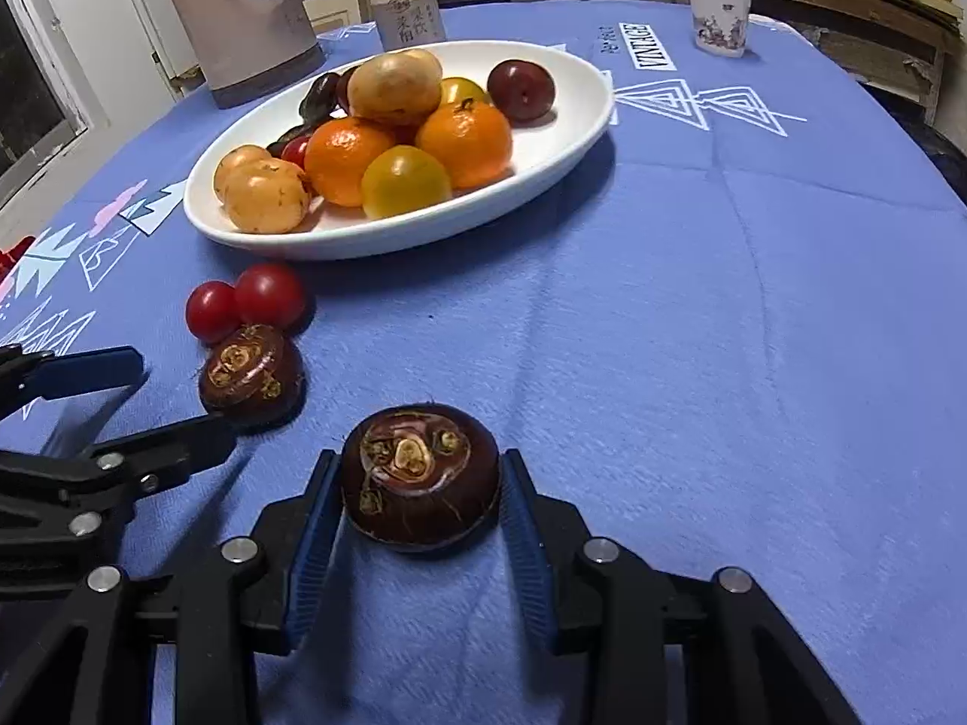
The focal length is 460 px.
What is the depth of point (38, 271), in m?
0.350
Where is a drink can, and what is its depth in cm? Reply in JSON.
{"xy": [406, 10], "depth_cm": 34.9}
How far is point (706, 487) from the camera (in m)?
0.110
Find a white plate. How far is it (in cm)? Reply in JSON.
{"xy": [322, 235], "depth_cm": 16.6}
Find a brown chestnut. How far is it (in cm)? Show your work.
Position in the image: (418, 466)
Edges: (340, 477), (498, 477)
Apparent size = 498 - 340 = 158 px
Physical size ≈ 4.0 cm
Distance = focal length * physical size / apparent size = 460 * 4.0 / 158 = 11.6 cm
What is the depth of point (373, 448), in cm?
11.2
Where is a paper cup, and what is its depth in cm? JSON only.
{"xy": [719, 24], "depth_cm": 27.9}
